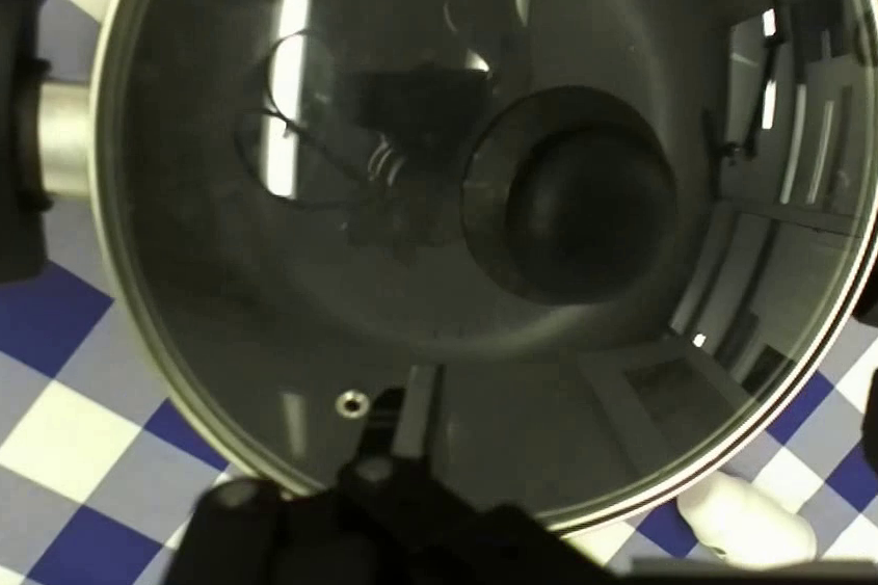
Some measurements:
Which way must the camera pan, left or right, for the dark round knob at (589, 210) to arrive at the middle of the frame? Right.
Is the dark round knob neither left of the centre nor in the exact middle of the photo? Yes.
